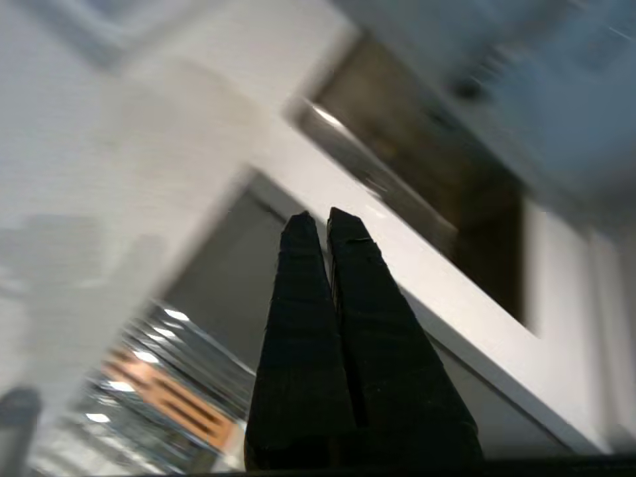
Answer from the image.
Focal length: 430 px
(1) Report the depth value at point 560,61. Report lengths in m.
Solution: 0.840 m.
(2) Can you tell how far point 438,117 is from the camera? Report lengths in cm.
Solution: 91.6 cm.
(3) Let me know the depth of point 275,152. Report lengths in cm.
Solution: 52.7 cm.
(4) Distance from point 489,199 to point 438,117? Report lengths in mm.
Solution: 220 mm.
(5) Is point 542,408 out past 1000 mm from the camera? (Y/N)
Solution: N.
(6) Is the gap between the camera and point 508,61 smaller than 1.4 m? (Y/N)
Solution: Y.
